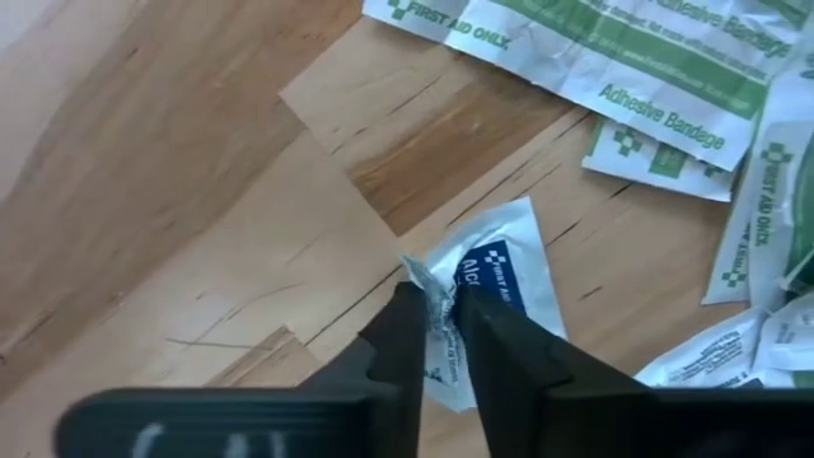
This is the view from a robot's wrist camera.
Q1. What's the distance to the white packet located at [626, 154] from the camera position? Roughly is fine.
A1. Seen from the camera, the white packet located at [626, 154] lies at a depth of 3 in.

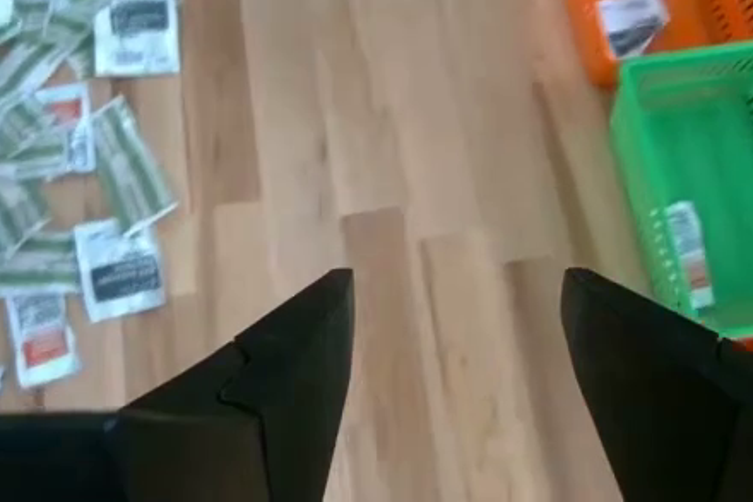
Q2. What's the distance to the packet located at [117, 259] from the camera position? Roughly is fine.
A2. Seen from the camera, the packet located at [117, 259] lies at a depth of 13 in.

